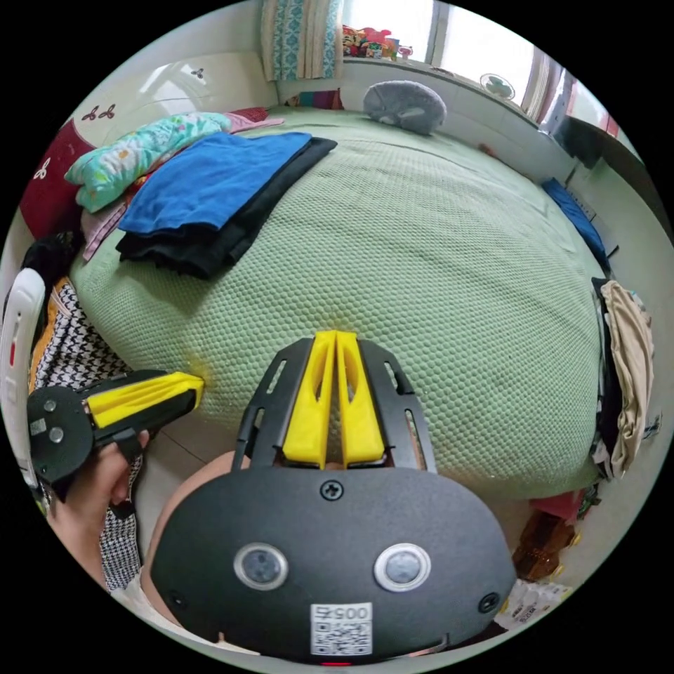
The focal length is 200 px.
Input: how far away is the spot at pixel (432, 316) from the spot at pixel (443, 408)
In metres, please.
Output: 0.081m
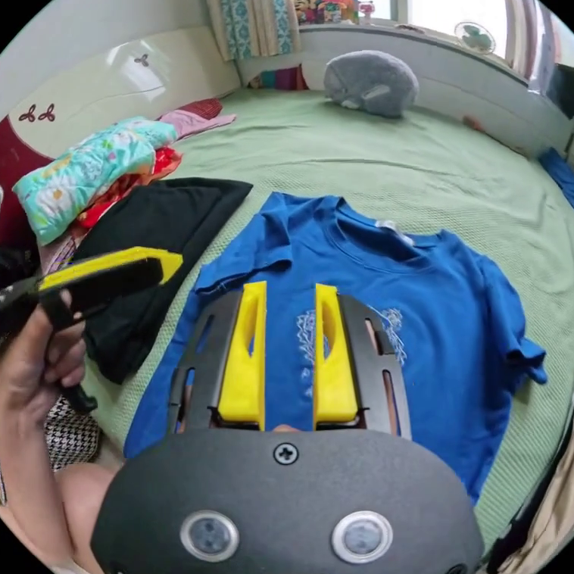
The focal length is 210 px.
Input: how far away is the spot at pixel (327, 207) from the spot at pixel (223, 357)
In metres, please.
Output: 0.282m
